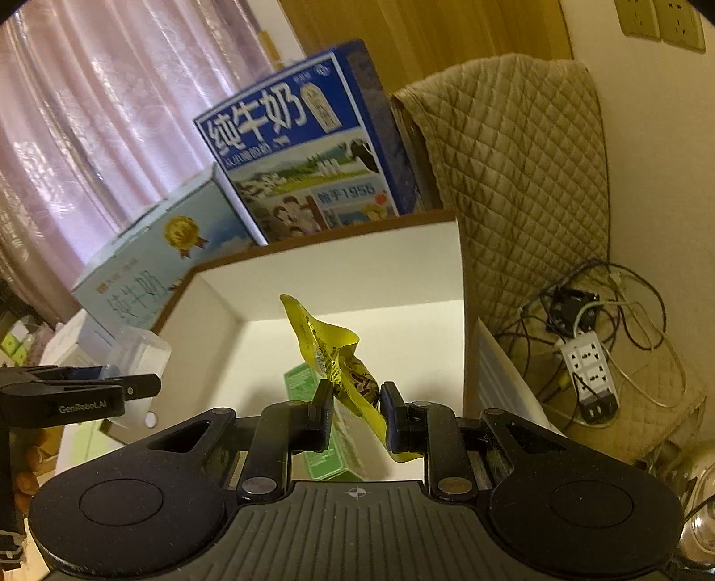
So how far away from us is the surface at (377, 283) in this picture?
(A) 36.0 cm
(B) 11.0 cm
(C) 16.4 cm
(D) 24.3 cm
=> (A) 36.0 cm
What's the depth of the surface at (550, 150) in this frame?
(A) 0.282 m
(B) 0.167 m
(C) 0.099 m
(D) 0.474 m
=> (D) 0.474 m
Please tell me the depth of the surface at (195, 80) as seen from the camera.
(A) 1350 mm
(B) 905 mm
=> (B) 905 mm
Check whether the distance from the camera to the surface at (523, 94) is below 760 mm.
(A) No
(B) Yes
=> (B) Yes
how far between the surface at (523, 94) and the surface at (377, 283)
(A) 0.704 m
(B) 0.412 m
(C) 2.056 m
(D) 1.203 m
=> (B) 0.412 m
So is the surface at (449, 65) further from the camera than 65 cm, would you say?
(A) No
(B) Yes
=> (A) No
